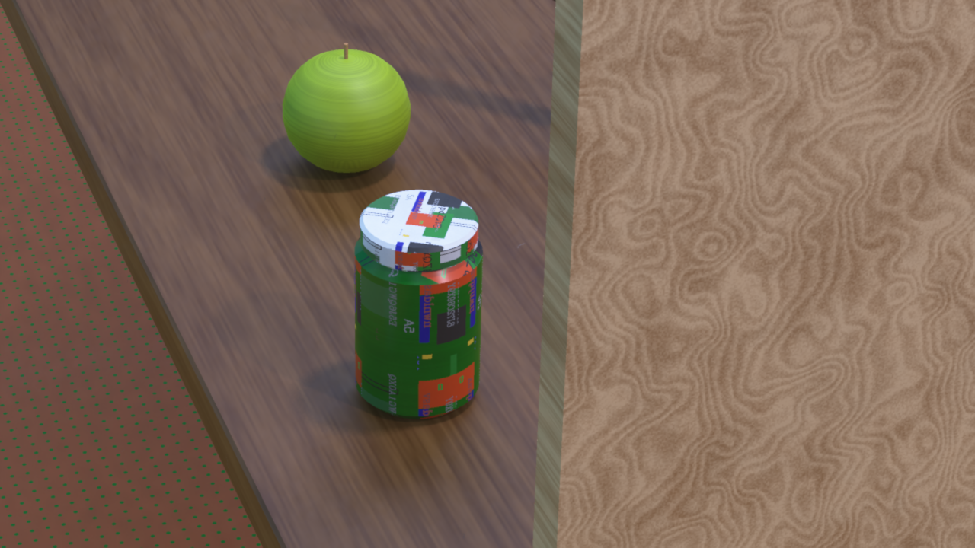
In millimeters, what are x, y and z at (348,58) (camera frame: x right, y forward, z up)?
(-86, 1544, 134)

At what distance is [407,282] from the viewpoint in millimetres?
1298

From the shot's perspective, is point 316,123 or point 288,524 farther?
point 316,123

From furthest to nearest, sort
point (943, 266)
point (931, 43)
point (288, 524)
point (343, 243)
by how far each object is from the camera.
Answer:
point (343, 243) > point (288, 524) > point (943, 266) > point (931, 43)

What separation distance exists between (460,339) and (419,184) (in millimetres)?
253

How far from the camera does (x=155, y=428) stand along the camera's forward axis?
242.1 centimetres

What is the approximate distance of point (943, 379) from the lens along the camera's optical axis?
84.7 cm

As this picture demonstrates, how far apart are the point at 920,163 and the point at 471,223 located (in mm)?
540

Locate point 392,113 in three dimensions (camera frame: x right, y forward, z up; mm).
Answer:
(-58, 1538, 99)

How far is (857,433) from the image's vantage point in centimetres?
84.5

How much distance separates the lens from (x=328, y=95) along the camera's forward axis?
152.6cm

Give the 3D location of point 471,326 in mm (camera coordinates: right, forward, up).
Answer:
(-8, 1331, -28)

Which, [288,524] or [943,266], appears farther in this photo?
[288,524]

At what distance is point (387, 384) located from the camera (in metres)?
1.34

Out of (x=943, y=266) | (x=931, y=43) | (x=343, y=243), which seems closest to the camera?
(x=931, y=43)

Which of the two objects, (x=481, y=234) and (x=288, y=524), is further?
(x=481, y=234)

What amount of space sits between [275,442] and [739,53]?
2.083ft

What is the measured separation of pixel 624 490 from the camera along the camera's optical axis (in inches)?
32.28

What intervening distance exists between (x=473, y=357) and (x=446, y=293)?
0.06 m

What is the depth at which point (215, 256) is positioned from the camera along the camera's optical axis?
1.49 m

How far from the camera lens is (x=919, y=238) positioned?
809mm

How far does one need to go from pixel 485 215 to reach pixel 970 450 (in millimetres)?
690

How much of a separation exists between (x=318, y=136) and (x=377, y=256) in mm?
247
